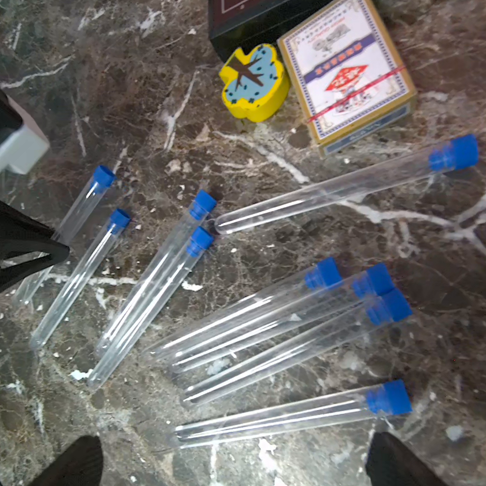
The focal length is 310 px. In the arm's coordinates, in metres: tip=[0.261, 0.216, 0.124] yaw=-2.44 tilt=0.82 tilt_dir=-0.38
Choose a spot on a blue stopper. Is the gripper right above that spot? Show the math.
Blue stopper: pixel (389, 397)
Spot straight below the gripper: (312, 402)
Gap right in the picture: about 0.043 m
Gap up in the picture: about 0.006 m
Picture right, in the arm's axes = (cos(yaw), sin(yaw)) = (cos(-2.44), sin(-2.44)) = (-0.764, -0.645)
Picture up, in the arm's axes = (-sin(yaw), cos(yaw)) = (0.645, -0.764)
Move = gap right * picture right + gap up * picture up = 0.043 * (-0.764, -0.645) + 0.006 * (0.645, -0.764) = (-0.029, -0.032) m
Target = tip + move = (0.261, 0.216) + (-0.029, -0.032) = (0.232, 0.184) m
Length of the move = sqrt((-0.029)^2 + (-0.032)^2) = 0.043 m
Lined up (within 0.02 m)? 0.043 >= 0.02, so no
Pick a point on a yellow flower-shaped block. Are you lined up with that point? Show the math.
Yellow flower-shaped block: pixel (253, 83)
Spot straight below the gripper: (312, 402)
Gap right in the picture: about -0.028 m
Gap up in the picture: about 0.209 m
Picture right, in the arm's axes = (cos(yaw), sin(yaw)) = (cos(-2.44), sin(-2.44)) = (-0.764, -0.645)
Picture up, in the arm's axes = (-sin(yaw), cos(yaw)) = (0.645, -0.764)
Move = gap right * picture right + gap up * picture up = -0.028 * (-0.764, -0.645) + 0.209 * (0.645, -0.764) = (0.156, -0.142) m
Target = tip + move = (0.261, 0.216) + (0.156, -0.142) = (0.417, 0.074) m
Length of the move = sqrt(0.156^2 + (-0.142)^2) = 0.211 m
Lined up (within 0.02 m)? 0.211 >= 0.02, so no
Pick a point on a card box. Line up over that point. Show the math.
Card box: pixel (348, 69)
Spot straight below the gripper: (312, 402)
Gap right in the picture: about 0.038 m
Gap up in the picture: about 0.189 m
Picture right, in the arm's axes = (cos(yaw), sin(yaw)) = (cos(-2.44), sin(-2.44)) = (-0.764, -0.645)
Picture up, in the arm's axes = (-sin(yaw), cos(yaw)) = (0.645, -0.764)
Move = gap right * picture right + gap up * picture up = 0.038 * (-0.764, -0.645) + 0.189 * (0.645, -0.764) = (0.093, -0.169) m
Target = tip + move = (0.261, 0.216) + (0.093, -0.169) = (0.354, 0.047) m
Length of the move = sqrt(0.093^2 + (-0.169)^2) = 0.193 m
Lined up before the move (within 0.02 m)? 0.193 >= 0.02, so no
